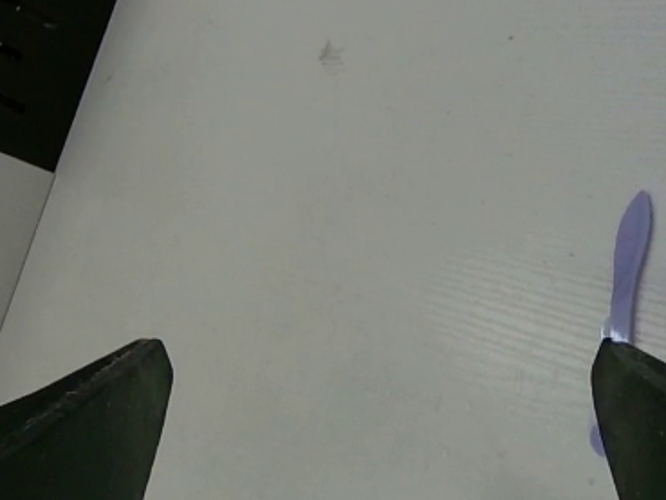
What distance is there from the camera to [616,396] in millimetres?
129

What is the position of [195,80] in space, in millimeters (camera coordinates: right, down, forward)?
(-86, -107, 455)

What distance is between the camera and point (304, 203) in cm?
37.8

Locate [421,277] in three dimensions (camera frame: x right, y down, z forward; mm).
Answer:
(41, 13, 327)

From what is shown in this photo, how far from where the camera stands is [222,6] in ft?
1.512

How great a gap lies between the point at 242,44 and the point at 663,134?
0.850 feet

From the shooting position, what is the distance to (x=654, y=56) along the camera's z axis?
29.2 cm

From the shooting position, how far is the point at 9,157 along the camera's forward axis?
48.6 cm

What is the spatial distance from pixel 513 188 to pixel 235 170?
0.170 meters

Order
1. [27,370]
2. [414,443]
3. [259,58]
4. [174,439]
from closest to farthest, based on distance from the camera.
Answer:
1. [414,443]
2. [174,439]
3. [259,58]
4. [27,370]

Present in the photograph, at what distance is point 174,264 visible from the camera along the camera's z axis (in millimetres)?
421

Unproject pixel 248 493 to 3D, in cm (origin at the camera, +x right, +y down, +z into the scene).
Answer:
(-4.1, 11.9, 34.9)

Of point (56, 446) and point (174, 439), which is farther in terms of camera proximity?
point (174, 439)

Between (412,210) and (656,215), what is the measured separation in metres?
0.111

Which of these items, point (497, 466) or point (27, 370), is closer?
point (497, 466)

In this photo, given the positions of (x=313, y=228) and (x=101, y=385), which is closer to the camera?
(x=101, y=385)

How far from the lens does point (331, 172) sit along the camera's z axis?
374 mm

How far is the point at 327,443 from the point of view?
0.332 m

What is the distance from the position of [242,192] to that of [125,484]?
28.8cm

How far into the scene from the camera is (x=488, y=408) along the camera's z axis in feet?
0.960

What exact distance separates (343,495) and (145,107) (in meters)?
0.288

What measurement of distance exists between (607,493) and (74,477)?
21.3cm

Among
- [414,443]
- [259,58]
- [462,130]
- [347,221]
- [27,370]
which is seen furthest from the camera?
[27,370]
